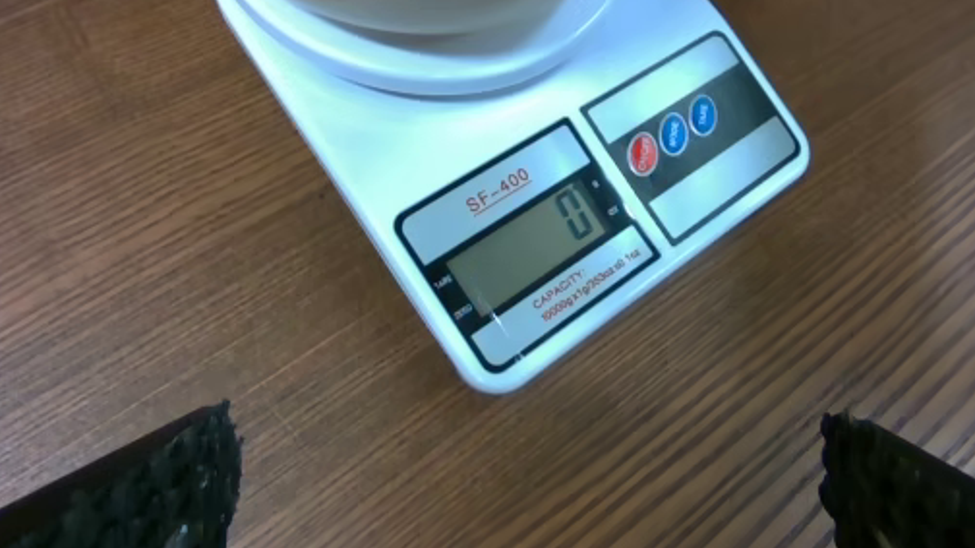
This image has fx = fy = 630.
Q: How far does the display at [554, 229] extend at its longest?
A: 49 mm
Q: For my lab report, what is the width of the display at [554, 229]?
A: 19 mm
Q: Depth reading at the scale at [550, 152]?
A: 205 mm
